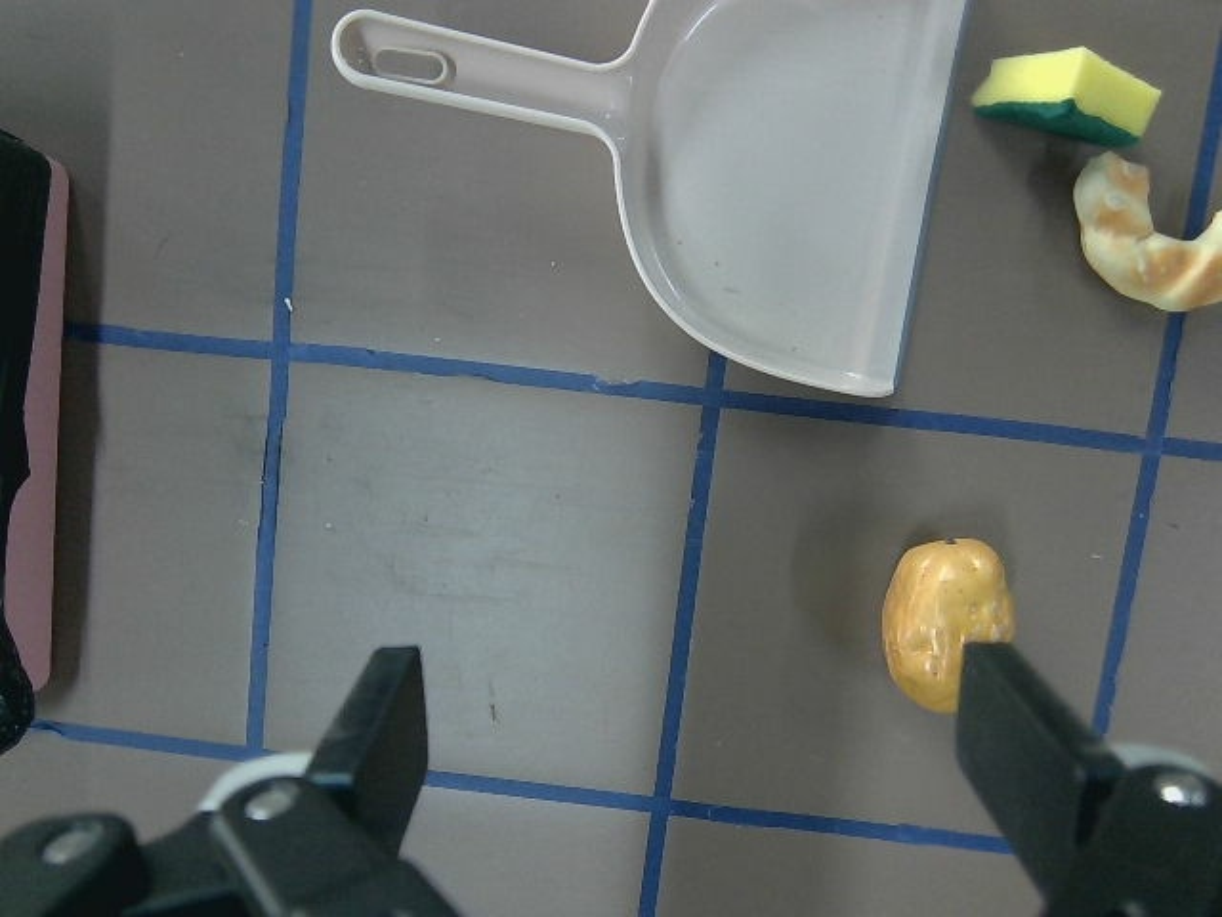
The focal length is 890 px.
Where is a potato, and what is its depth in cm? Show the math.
Location: (948, 619)
Endpoints: (948, 539), (948, 713)
Size in pixels = 713 - 539 = 174 px
True size ≈ 8.9 cm
Distance = focal length * true size / size in pixels = 890 * 8.9 / 174 = 45.5 cm
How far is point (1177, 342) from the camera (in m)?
0.47
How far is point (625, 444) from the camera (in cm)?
49.0
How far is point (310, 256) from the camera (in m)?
0.48
